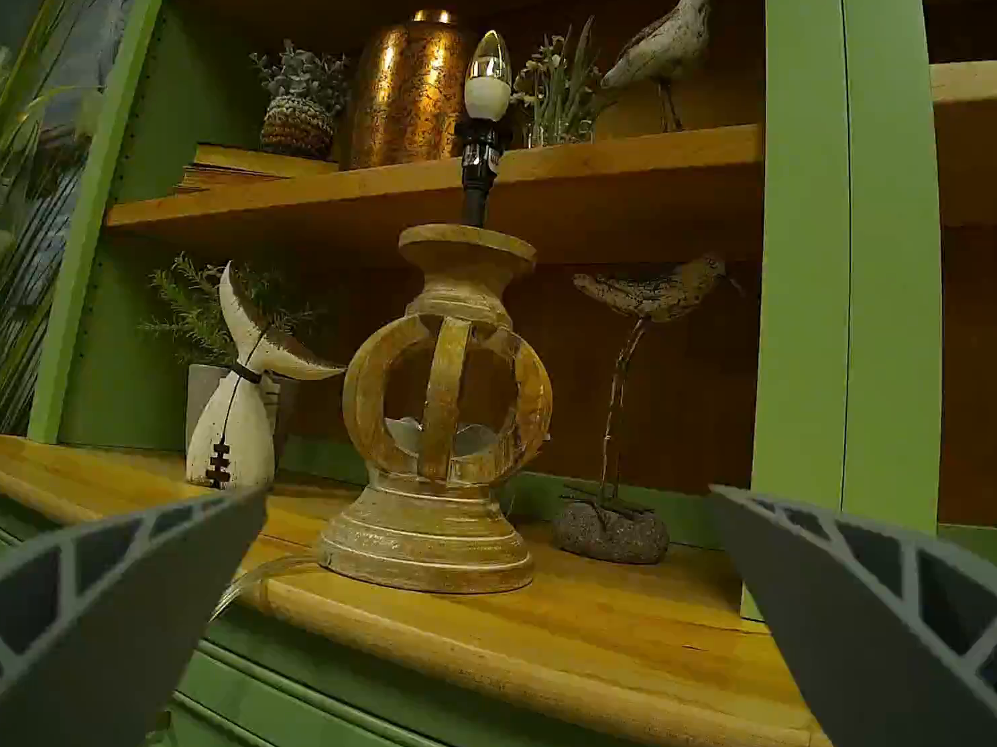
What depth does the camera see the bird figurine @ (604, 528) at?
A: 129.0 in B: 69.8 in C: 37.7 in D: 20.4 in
D: 20.4 in
